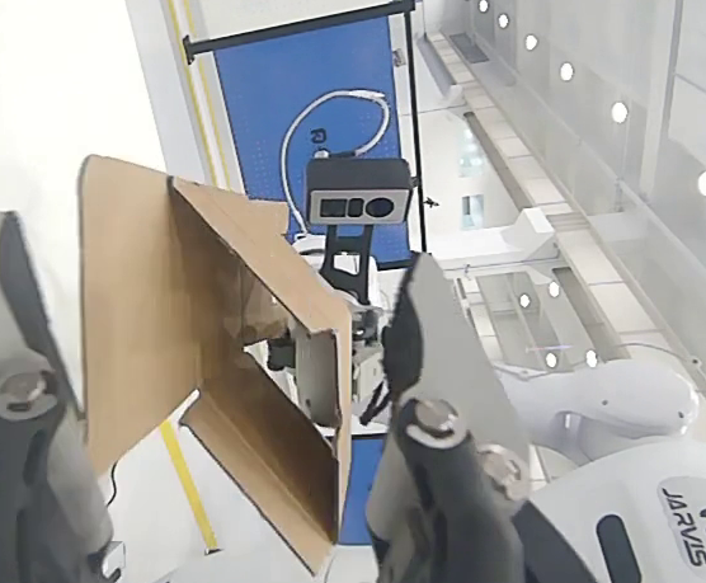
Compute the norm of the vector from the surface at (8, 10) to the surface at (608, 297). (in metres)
Straight line: 6.60 m.
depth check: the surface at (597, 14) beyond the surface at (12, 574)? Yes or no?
Yes
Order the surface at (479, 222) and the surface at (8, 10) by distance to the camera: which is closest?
The surface at (8, 10) is nearer.
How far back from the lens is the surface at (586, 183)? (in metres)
7.14 m.
